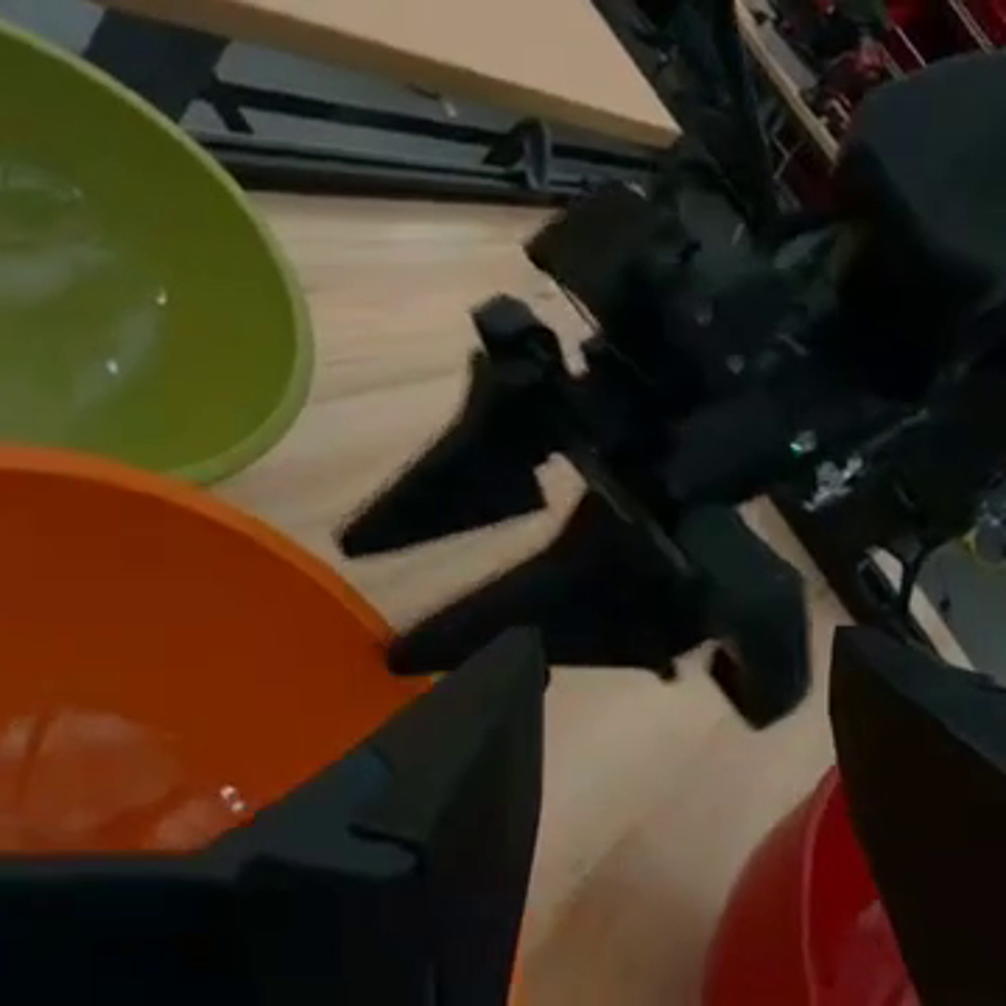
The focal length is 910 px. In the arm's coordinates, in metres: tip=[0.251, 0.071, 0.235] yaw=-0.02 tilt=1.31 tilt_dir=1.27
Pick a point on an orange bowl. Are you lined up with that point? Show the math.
Orange bowl: at (48, 666)
Where the gripper would land if lowered vertically: below the image
Error right in the image: about -0.039 m
Error up in the image: about 0.092 m
Image right, in the arm's axes = (cos(yaw), sin(yaw)) = (cos(-0.02), sin(-0.02)) = (1.000, -0.020)
Image up, in the arm's axes = (-sin(yaw), cos(yaw)) = (0.020, 1.000)
Move = error right * image right + error up * image up = -0.039 * (1.000, -0.020) + 0.092 * (0.020, 1.000) = (-0.037, 0.093) m
Goal = tip + move = (0.251, 0.071) + (-0.037, 0.093) = (0.214, 0.164) m
Distance to move = sqrt((-0.037)^2 + 0.093^2) = 0.100 m
Lined up (within 0.02 m)? 0.100 >= 0.02, so no
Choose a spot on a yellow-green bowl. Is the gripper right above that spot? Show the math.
Yellow-green bowl: at (6, 278)
Where the gripper would land if lowered vertically: below the image
Error right in the image: about -0.117 m
Error up in the image: about 0.233 m
Image right, in the arm's axes = (cos(yaw), sin(yaw)) = (cos(-0.02), sin(-0.02)) = (1.000, -0.020)
Image up, in the arm's axes = (-sin(yaw), cos(yaw)) = (0.020, 1.000)
Move = error right * image right + error up * image up = -0.117 * (1.000, -0.020) + 0.233 * (0.020, 1.000) = (-0.112, 0.235) m
Goal = tip + move = (0.251, 0.071) + (-0.112, 0.235) = (0.139, 0.306) m
Distance to move = sqrt((-0.112)^2 + 0.235^2) = 0.260 m
Lined up (within 0.02 m)? 0.260 >= 0.02, so no
